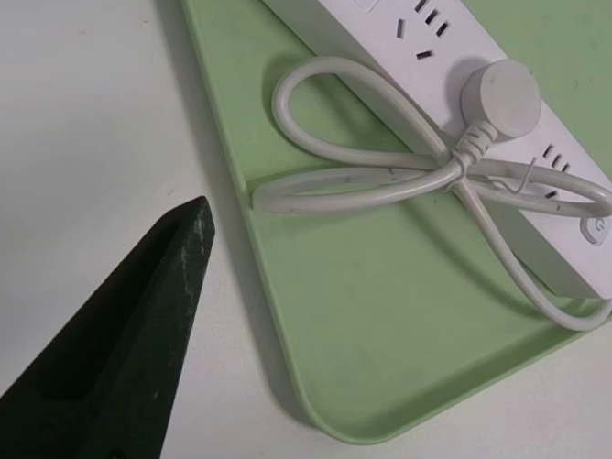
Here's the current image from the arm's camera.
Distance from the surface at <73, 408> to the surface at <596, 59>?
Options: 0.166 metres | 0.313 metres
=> 0.313 metres
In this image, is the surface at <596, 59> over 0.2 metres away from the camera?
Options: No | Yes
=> Yes
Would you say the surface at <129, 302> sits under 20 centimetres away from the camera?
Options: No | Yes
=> Yes
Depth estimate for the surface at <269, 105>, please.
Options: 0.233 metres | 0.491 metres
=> 0.233 metres
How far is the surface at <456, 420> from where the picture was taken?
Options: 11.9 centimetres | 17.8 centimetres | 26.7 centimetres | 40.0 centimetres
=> 26.7 centimetres
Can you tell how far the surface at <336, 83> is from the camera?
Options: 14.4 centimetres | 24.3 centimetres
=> 24.3 centimetres
